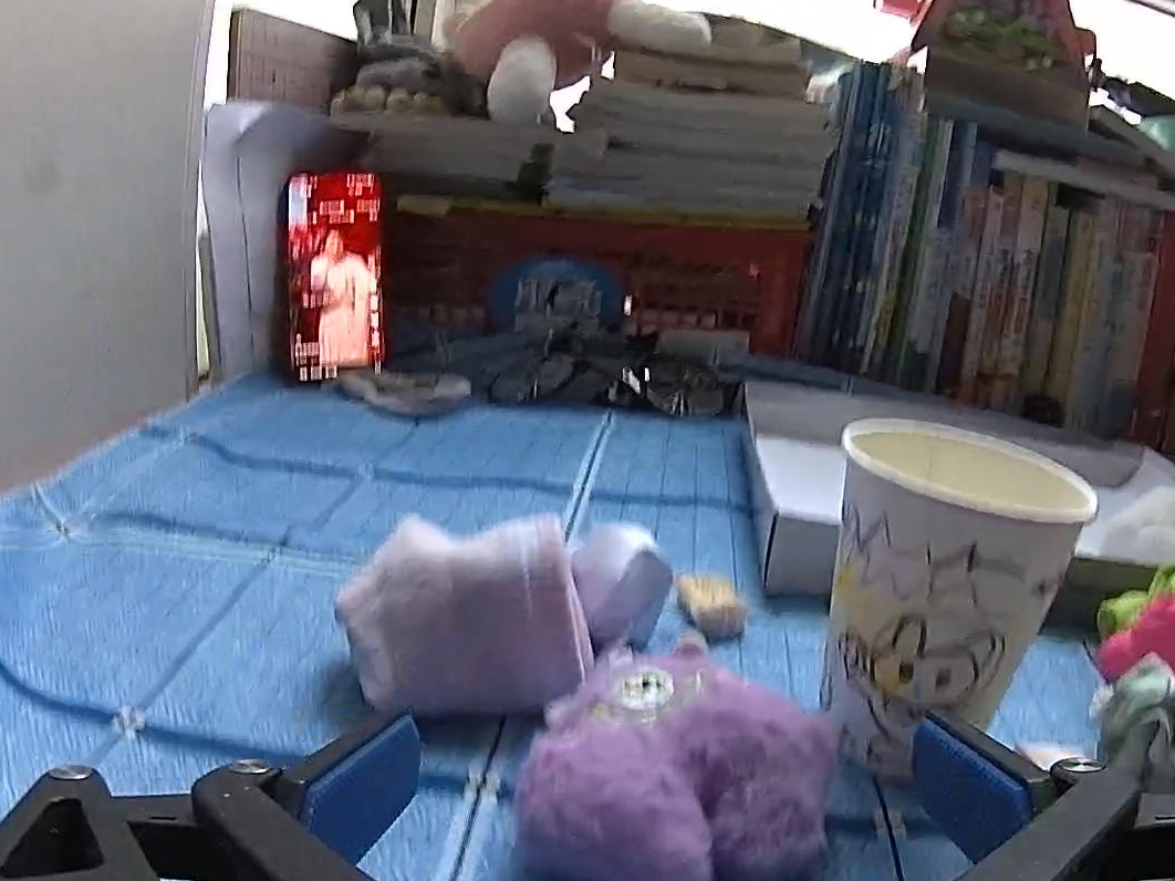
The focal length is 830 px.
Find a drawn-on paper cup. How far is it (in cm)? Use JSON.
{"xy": [962, 527], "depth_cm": 19.3}
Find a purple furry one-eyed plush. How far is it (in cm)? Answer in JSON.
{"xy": [673, 777], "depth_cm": 17.7}
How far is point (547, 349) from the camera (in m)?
0.582
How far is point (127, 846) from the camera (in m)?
0.069
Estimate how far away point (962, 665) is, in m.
0.209
